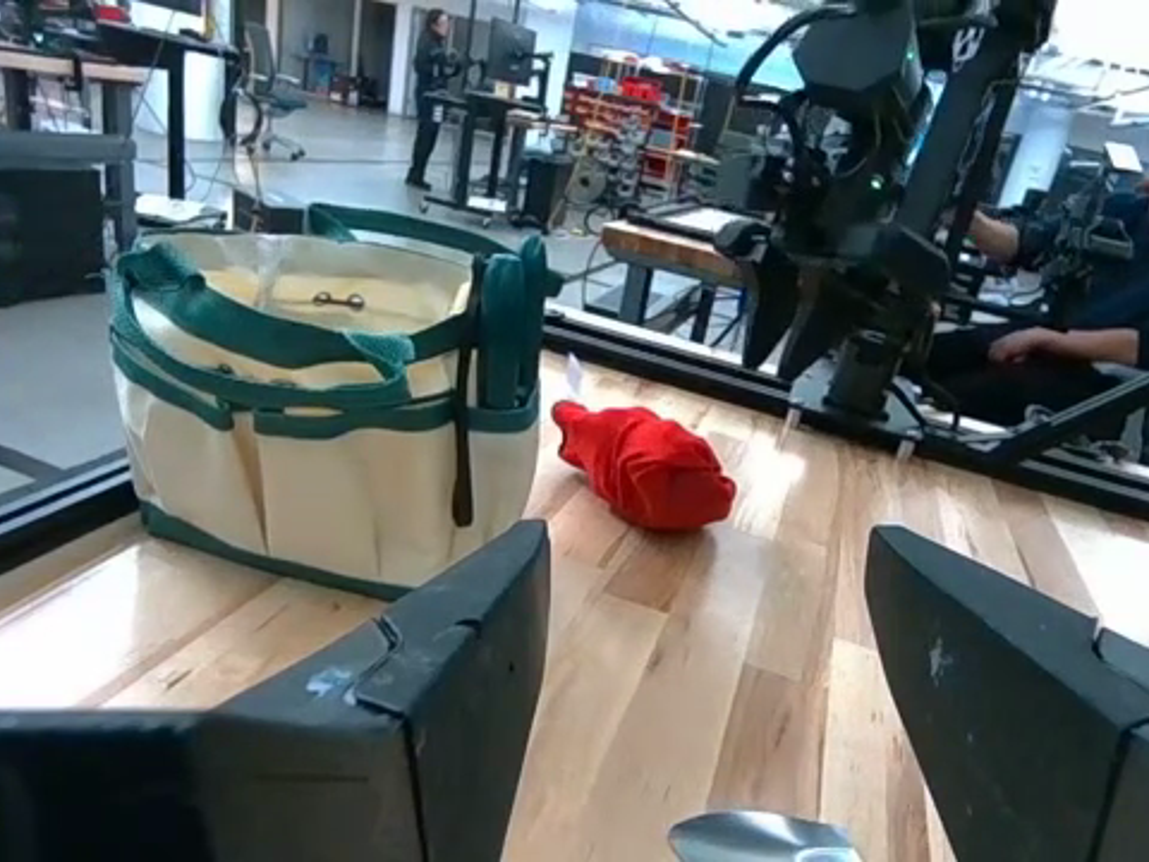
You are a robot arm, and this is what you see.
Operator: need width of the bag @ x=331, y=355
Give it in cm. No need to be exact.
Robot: 19cm.
